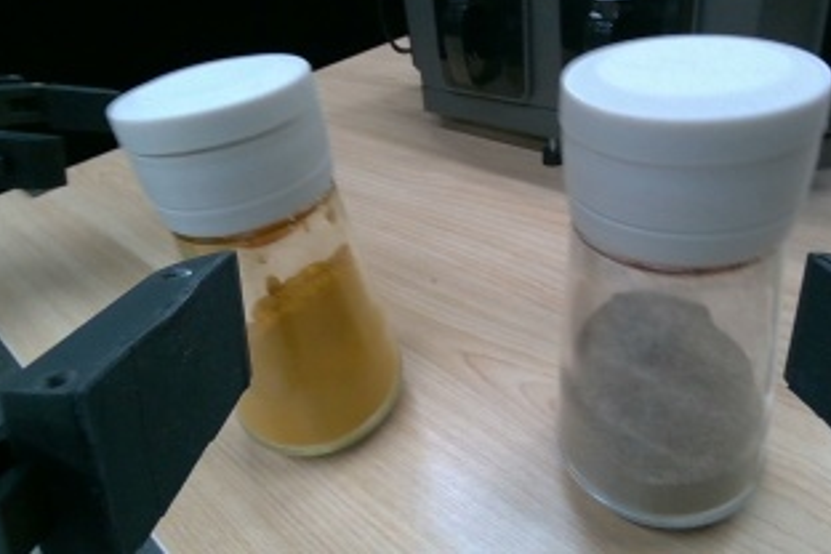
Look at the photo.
Prompt: Suppose the jar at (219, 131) is centered in the frame; which way should the camera turn to center the white spouted lid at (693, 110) instead, left or right?
[a] right
[b] left
Response: [a]

Prompt: If the white spouted lid had been mistakenly moved to exactly where the jar is, which way would it need to go back in the image, right or left?
[a] right
[b] left
Response: [a]

